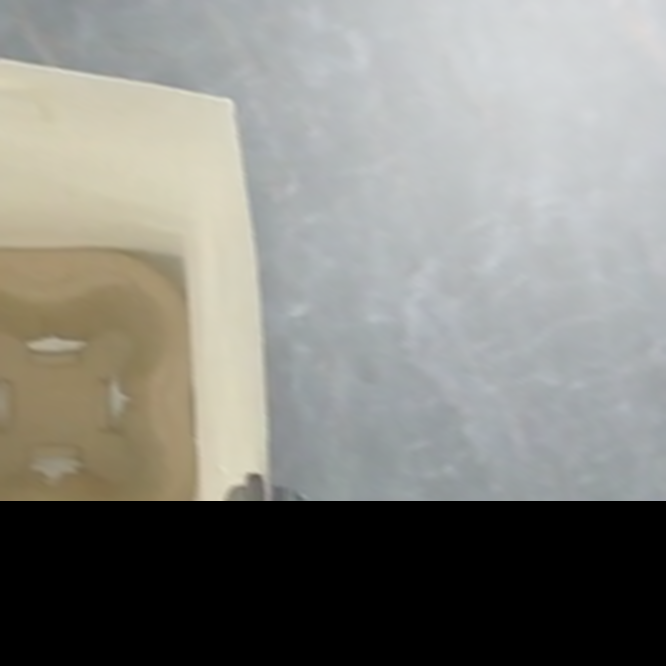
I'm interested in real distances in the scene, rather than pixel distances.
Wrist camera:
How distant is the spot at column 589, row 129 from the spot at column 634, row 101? Roughly 3.7cm.
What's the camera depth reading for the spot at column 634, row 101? I'd say 55.7cm.
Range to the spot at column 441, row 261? The depth is 48.7cm.
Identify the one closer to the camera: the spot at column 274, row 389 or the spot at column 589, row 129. It looks like the spot at column 274, row 389 is nearer.
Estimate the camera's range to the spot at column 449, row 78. Maybe 51.4cm.
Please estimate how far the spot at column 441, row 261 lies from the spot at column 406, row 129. Looks like 6.8cm.
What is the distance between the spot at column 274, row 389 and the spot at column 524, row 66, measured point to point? Somewhere around 22.3cm.
